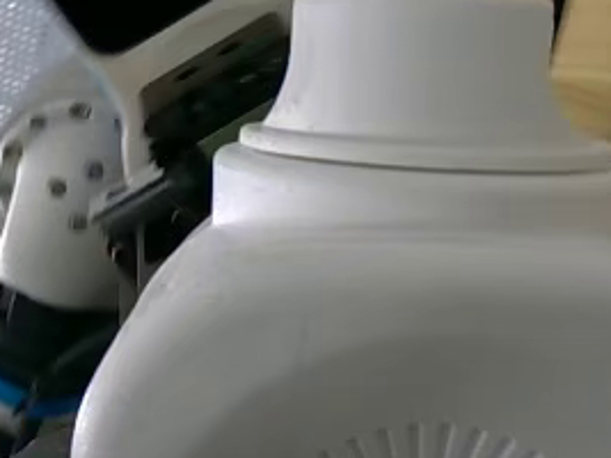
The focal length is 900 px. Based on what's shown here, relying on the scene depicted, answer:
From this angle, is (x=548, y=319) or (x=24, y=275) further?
(x=24, y=275)

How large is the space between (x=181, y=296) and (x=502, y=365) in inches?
0.98

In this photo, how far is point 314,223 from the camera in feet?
0.231

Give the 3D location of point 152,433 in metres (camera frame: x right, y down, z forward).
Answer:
(-0.011, 0.015, 0.066)

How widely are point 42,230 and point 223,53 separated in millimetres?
135

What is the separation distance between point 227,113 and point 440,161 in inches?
5.03

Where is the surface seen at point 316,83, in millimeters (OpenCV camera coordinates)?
(1, -11, 73)

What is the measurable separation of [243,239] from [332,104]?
0.50 inches

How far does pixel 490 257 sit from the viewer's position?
67 millimetres

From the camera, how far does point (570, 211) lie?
0.069m

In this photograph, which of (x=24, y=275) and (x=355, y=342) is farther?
(x=24, y=275)

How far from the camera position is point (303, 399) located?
0.216 ft

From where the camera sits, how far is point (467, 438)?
0.067 meters

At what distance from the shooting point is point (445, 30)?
6.9cm

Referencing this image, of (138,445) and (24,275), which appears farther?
(24,275)

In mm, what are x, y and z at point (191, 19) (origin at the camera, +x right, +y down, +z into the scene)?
(-22, -40, 178)

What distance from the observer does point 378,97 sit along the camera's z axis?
0.071 m

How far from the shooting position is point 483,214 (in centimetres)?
6.8

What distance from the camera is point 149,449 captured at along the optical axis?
0.066 metres
